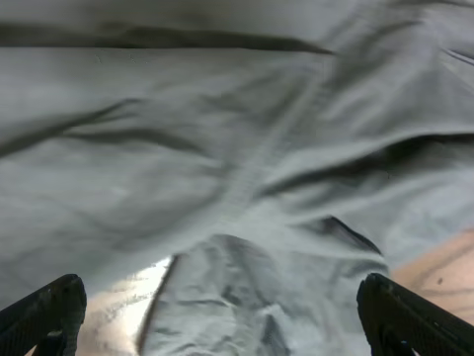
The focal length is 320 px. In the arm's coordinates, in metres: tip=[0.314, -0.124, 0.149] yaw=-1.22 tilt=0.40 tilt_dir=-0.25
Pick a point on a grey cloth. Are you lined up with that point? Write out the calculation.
Grey cloth: at (303, 112)
Spot straight below the gripper: (175, 195)
Offset right in the image ≈ 0.104 m
Offset up in the image ≈ 0.066 m
Image right, in the arm's axes = (cos(yaw), sin(yaw)) = (cos(-1.22), sin(-1.22)) = (0.344, -0.939)
Image up, in the arm's axes = (-sin(yaw), cos(yaw)) = (0.939, 0.344)
Move = offset right × image right + offset up × image up = 0.104 × (0.344, -0.939) + 0.066 × (0.939, 0.344) = (0.098, -0.075) m
Goal = tip + move = (0.314, -0.124) + (0.098, -0.075) = (0.412, -0.199) m
Length of the move = √(0.098² + (-0.075)²) = 0.123 m
Lined up (within 0.02 m)? 0.123 ≥ 0.02, so no
